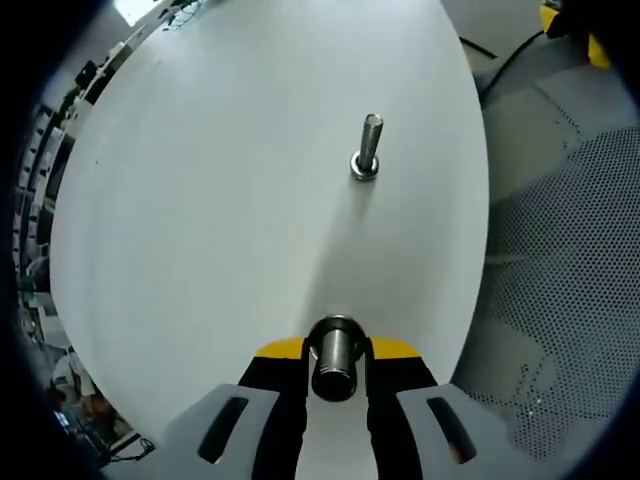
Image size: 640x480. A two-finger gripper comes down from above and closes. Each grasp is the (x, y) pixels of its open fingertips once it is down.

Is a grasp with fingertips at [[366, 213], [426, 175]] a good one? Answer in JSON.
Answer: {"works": false, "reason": "misses"}

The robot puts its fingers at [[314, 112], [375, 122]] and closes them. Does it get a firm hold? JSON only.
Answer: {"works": false, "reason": "misses"}

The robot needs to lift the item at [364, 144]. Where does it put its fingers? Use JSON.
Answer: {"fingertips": [[343, 142], [394, 155]]}

